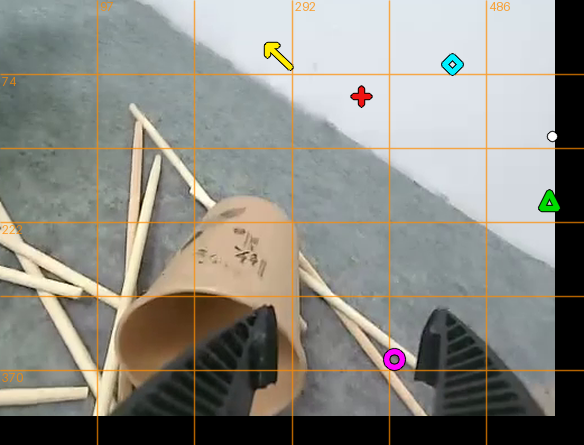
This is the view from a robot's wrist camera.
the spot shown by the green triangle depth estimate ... 404 mm
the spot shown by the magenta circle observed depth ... 293 mm
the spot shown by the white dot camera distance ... 378 mm
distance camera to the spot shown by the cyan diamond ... 387 mm
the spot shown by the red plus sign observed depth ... 435 mm
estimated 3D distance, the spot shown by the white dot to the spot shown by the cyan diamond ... 93 mm
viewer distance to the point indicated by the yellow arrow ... 450 mm
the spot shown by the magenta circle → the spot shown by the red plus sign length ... 232 mm
